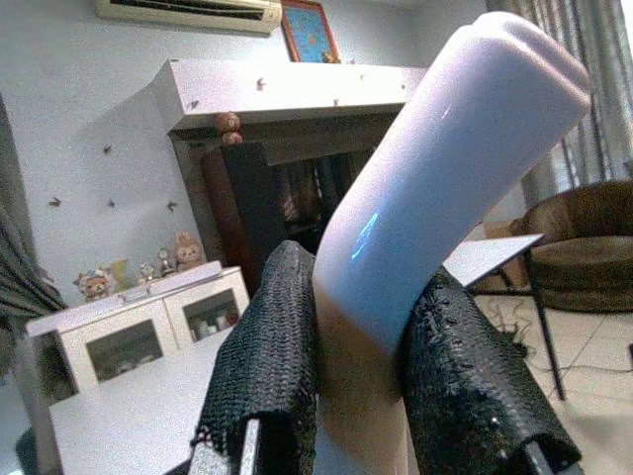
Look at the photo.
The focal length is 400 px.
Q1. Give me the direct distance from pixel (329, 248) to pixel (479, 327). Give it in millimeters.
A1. 29 millimeters

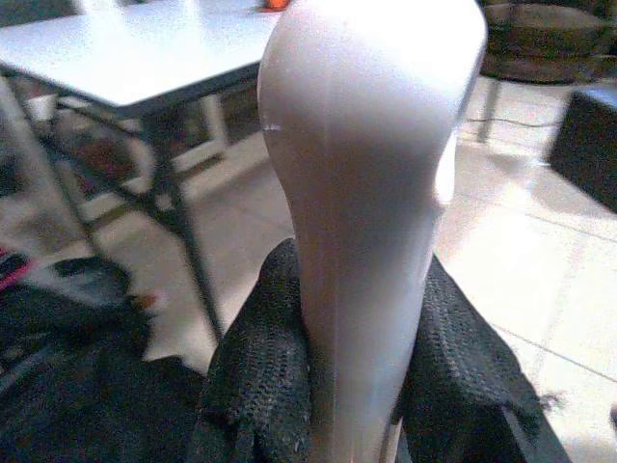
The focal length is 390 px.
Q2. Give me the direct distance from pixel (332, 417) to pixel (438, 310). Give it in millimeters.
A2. 27 millimeters

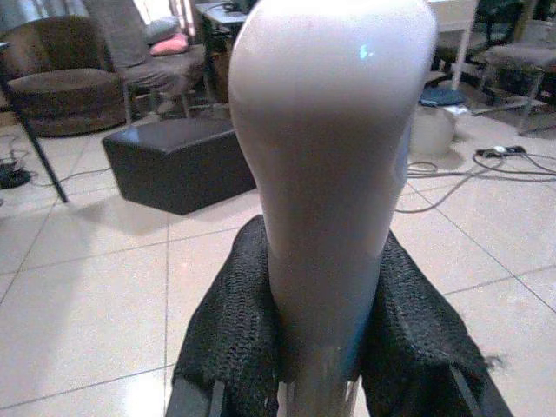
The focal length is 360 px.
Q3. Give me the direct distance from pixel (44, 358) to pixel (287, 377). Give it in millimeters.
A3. 1110 millimeters

